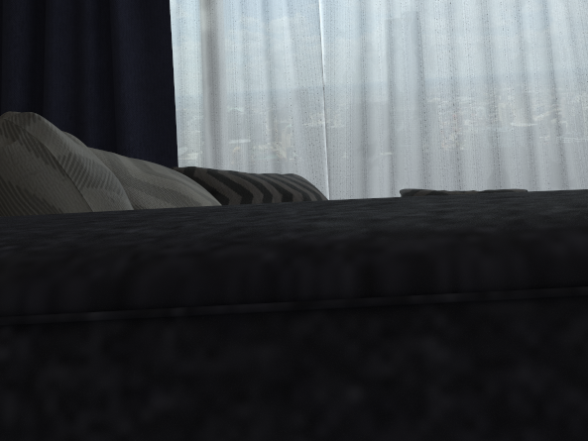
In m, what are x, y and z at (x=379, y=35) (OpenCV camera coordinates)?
(0.34, -0.75, 3.49)

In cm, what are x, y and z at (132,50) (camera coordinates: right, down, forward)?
(-66, -69, 355)

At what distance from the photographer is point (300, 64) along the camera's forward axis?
3499 mm

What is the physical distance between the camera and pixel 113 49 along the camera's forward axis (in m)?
3.54

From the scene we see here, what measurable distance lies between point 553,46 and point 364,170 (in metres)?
0.89

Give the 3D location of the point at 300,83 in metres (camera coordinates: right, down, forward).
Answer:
(0.03, -0.55, 3.49)

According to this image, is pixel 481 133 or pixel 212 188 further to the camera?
pixel 481 133

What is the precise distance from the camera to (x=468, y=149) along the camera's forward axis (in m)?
3.41

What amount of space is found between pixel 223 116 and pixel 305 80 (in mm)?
362

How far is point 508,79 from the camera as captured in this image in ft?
11.2

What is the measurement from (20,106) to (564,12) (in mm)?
2214

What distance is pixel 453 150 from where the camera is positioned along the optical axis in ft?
11.1

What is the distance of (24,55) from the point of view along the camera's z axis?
3610 mm

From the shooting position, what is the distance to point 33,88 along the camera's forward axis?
12.0 feet

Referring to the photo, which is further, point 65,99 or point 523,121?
point 65,99

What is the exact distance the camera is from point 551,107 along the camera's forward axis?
10.9ft

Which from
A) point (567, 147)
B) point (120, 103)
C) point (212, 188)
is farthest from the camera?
point (120, 103)

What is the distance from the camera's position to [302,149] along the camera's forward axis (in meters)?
3.50

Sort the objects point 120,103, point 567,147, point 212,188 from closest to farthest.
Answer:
point 212,188 < point 567,147 < point 120,103

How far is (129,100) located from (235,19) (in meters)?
0.55

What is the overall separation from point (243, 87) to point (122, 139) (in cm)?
52

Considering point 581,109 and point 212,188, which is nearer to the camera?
point 212,188

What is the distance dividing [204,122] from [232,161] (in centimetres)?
20
